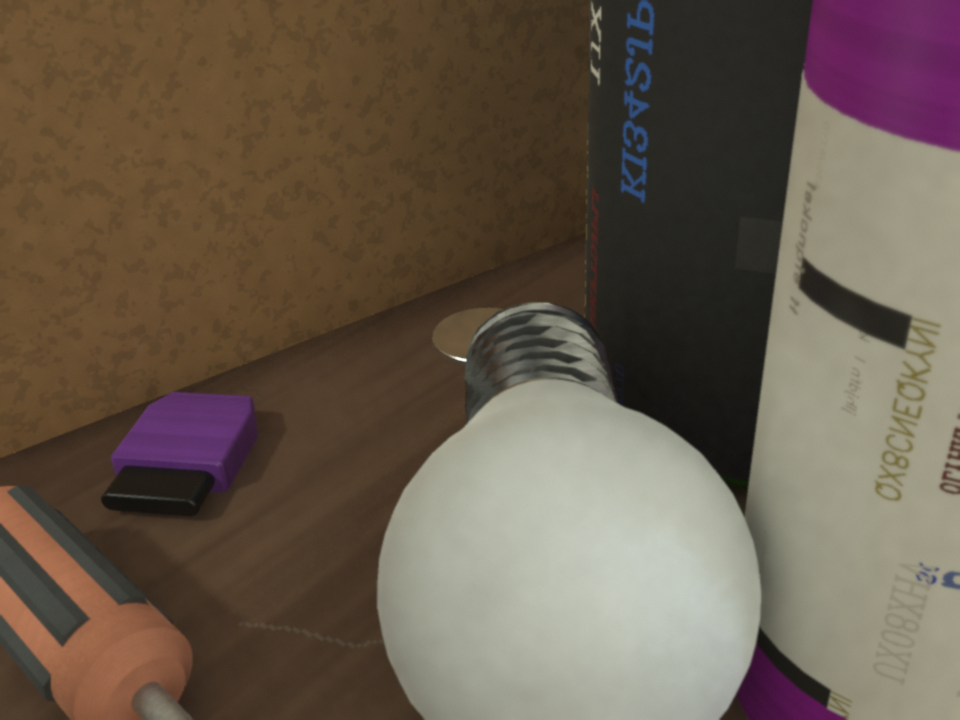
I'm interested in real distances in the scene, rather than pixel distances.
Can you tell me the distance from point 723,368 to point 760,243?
24 millimetres

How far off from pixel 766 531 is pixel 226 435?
0.110 metres

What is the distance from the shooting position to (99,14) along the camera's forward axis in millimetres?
184

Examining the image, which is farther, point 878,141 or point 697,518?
point 697,518

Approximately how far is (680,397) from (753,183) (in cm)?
4.3

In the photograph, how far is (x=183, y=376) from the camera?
22.6cm

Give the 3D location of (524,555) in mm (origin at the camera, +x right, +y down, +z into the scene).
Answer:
(5, 22, 113)

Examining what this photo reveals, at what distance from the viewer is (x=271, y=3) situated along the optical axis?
0.664 feet

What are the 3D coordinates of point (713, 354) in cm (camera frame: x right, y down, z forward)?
(4.0, -0.1, 17.3)

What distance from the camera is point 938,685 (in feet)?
0.391

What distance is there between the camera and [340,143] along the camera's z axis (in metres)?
0.225

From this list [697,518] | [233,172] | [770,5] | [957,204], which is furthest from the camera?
[233,172]

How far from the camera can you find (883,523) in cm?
11.2

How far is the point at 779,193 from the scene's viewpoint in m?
0.154

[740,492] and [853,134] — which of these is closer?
[853,134]

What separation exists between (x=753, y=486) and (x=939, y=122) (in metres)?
0.059

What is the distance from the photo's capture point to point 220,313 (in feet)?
0.738

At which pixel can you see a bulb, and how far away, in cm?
(564, 549), 11.3 cm
